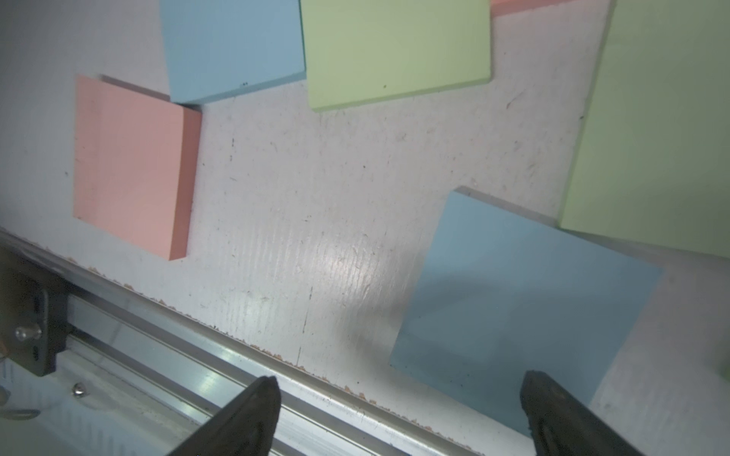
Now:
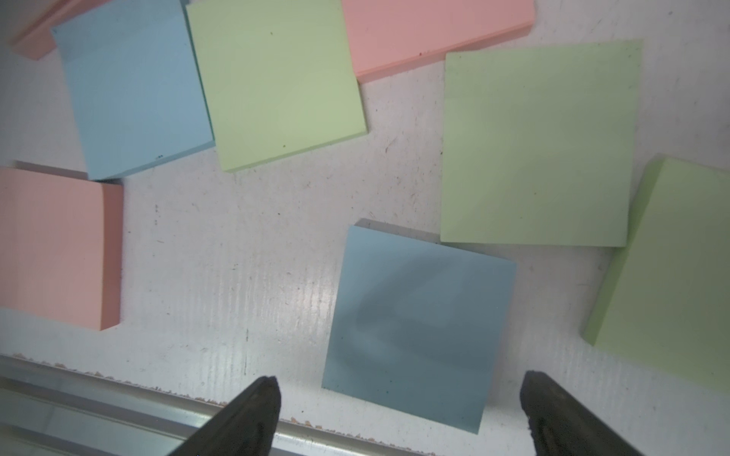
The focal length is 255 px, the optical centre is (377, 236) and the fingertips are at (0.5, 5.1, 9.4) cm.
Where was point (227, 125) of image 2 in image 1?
[322, 54]
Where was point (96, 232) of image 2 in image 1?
[173, 159]
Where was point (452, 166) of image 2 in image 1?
[593, 137]
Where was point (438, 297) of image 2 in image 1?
[547, 293]
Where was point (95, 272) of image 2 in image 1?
[169, 200]
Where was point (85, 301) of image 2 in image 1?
[157, 229]
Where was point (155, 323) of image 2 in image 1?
[220, 263]
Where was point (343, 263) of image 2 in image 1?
[434, 233]
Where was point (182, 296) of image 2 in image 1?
[249, 240]
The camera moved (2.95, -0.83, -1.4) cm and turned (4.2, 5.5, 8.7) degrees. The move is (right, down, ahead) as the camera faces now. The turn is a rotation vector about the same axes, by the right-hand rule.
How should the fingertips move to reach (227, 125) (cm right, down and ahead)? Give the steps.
Match in image 1: (322, 54)
Lens distortion: small
With the camera's turn undone = (322, 54) rotated by (-4.2, -5.5, -8.7) degrees = (274, 88)
Shift in x = 274 - 227 = 47 px
Pixels from centre = 274 - 377 = -103 px
Depth = (focal length · move right - pixels from centre · move ahead) / shift = (255 · 2.95 - (-103) · (-1.4)) / 47 = (752.25 - 144.2) / 47 = 608.05 / 47 = 12.9 cm
Right of the camera ≈ -7.6 cm
Down from the camera ≈ -5.3 cm
From the fingertips = (right, down, depth) - fingertips = (-7.6, -5.3, 12.9) - (0.5, 5.1, 9.4) = (-8.1, -10.4, 3.5) cm
Between the fingers? no
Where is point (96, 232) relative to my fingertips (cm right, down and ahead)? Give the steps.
Match in image 1: (173, 159)
Lens distortion: small
With the camera's turn undone = (173, 159) rotated by (-4.2, -5.5, -8.7) degrees = (124, 209)
Shift in x = 124 - 96 = 28 px
Pixels from centre = 124 - 377 = -253 px
Depth = (focal length · move right - pixels from centre · move ahead) / shift = (255 · 2.95 - (-253) · (-1.4)) / 28 = (752.25 - 354.2) / 28 = 398.05 / 28 = 14.2 cm
Right of the camera = (x - centre x) · depth / focal length = (96 - 377) · 14.2 / 255 = -15.6 cm
Down from the camera = (y - centre y) · depth / focal length = (232 - 236) · 14.2 / 255 = -0.2 cm
From the fingertips = (right, down, depth) - fingertips = (-15.6, -0.2, 14.2) - (0.5, 5.1, 9.4) = (-16.1, -5.3, 4.8) cm
Between the fingers? no
